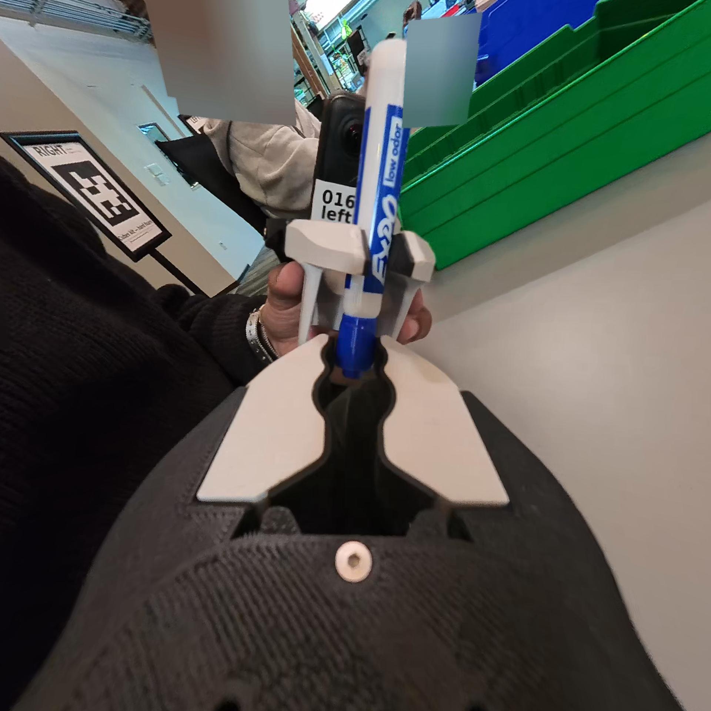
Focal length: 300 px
Say whether pixel (x=456, y=483) is located less than 110 mm from the camera that shot this.
Yes.
Farther one, pixel (x=92, y=301) or pixel (x=293, y=499)?
Pixel (x=92, y=301).
What is the Euclidean distance between pixel (x=659, y=157) and pixel (x=456, y=483)? In millimeters, please.
388 mm.
Let me know whether pixel (x=659, y=157) is farther from the camera than 600 mm.
No.
I want the depth gap: how far behind pixel (x=155, y=279) is pixel (x=214, y=274)? In millimeters, please.
838 mm.
Find the depth of pixel (x=155, y=477). In millimeters, please.
67 mm.
Please compute the straight-line distance between pixel (x=214, y=274) and pixel (x=155, y=279). In millimeters, please.
897 mm.
How long would a straight line from pixel (x=92, y=301) to pixel (x=155, y=477) be? In millimeters, please.
253 mm.
